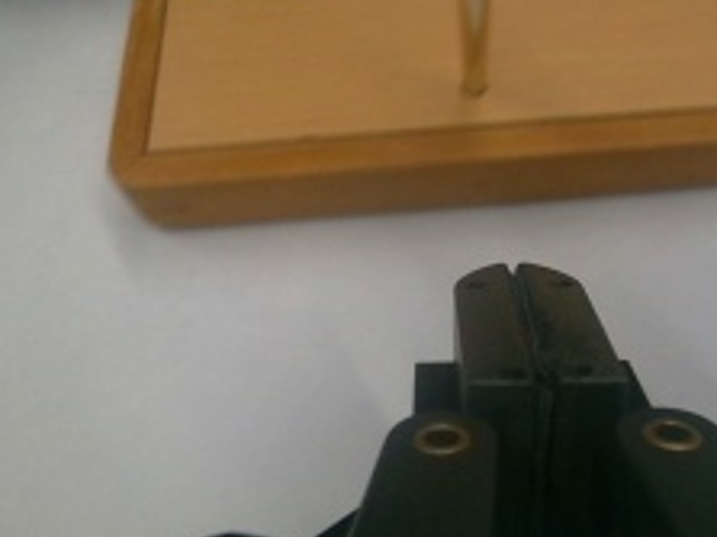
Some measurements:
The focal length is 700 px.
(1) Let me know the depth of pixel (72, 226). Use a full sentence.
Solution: Pixel (72, 226) sits 7.3 in from the camera.
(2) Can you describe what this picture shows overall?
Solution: A closed black gripper points up from the bottom of the view over a plain white surface. Beyond it is part of a wooden board or tray with a raised, darker rim. A thin, pale upright piece stands on the wooden surface near the top of the view.
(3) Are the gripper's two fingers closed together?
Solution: Yes, they are closed.
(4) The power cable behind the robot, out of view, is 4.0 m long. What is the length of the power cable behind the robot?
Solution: 4.0 m
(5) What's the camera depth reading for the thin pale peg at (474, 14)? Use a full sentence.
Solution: The photo places the thin pale peg at (474, 14) at a depth of 6.2 in.
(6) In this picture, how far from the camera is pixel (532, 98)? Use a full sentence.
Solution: Pixel (532, 98) lies at roughly 6.3 in from the camera.
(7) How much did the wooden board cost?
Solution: I can't tell its price from the photo.
